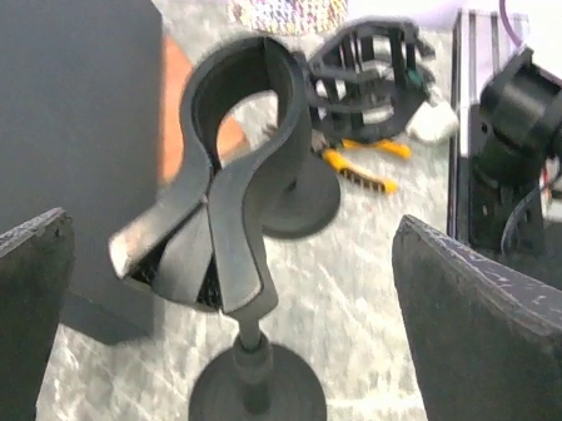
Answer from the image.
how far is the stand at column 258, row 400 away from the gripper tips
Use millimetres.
294 mm

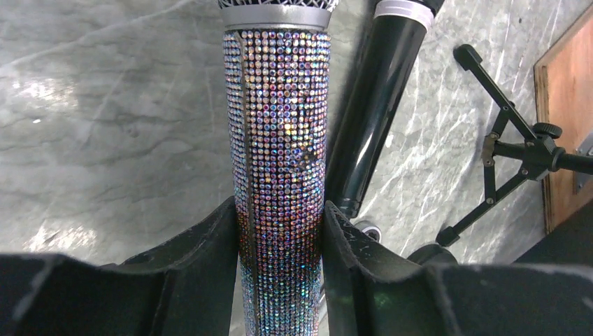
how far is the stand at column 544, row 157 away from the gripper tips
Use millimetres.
253 mm

